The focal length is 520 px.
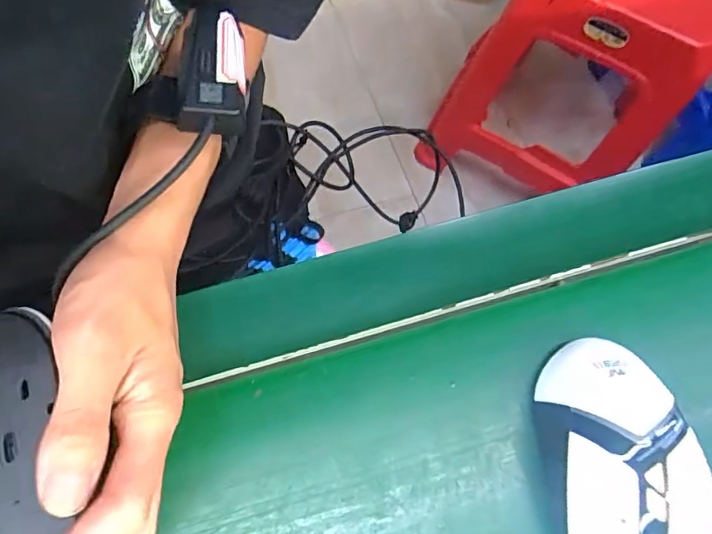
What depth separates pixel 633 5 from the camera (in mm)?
832

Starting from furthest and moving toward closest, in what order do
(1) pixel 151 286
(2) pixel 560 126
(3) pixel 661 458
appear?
(2) pixel 560 126 → (3) pixel 661 458 → (1) pixel 151 286

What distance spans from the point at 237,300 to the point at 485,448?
0.154 metres

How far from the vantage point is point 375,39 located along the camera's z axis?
54.40 inches

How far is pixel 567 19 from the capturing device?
2.782 ft

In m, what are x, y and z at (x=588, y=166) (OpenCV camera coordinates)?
(0.419, -0.185, 1.026)

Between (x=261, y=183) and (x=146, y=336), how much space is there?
31.8 cm

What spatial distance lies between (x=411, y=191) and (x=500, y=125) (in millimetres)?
339

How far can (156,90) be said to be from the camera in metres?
0.282

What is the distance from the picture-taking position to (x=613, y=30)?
836 millimetres

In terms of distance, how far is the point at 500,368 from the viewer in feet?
1.009

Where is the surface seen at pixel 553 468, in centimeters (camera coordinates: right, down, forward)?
(9.4, 9.9, 26.7)

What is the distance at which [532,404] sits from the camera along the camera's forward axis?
29.2 centimetres

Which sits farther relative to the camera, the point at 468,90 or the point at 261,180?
the point at 468,90

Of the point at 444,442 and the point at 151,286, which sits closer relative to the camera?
the point at 151,286

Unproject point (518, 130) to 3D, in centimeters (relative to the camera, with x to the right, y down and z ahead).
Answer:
(39.1, -33.7, 135.0)

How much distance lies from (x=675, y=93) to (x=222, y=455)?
895 mm

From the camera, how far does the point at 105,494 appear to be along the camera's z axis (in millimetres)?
168

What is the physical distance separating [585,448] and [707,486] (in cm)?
5.1

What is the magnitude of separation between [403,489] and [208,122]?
207 mm

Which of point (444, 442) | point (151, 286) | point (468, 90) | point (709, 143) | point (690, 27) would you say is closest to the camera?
point (151, 286)

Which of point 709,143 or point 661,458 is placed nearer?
point 661,458

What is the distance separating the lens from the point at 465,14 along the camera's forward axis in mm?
1438
